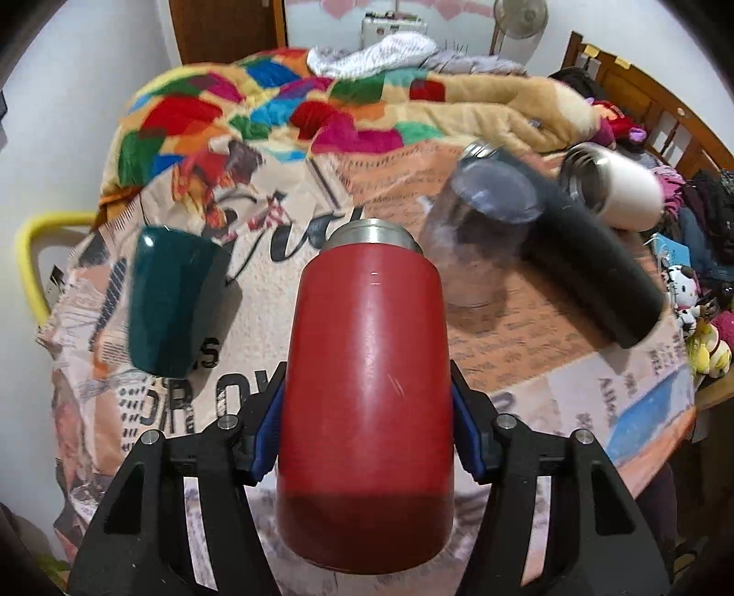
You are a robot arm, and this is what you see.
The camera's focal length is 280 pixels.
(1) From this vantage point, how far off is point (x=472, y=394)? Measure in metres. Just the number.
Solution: 0.090
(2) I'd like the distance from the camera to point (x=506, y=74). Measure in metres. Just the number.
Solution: 0.464
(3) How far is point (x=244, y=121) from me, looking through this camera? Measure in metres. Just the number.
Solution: 0.470
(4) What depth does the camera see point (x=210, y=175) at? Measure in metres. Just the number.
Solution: 0.315
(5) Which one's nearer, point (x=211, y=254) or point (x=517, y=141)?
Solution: point (x=211, y=254)
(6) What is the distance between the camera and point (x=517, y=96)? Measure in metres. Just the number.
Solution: 0.443
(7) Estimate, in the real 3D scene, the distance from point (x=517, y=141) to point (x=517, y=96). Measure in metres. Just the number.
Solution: 0.137
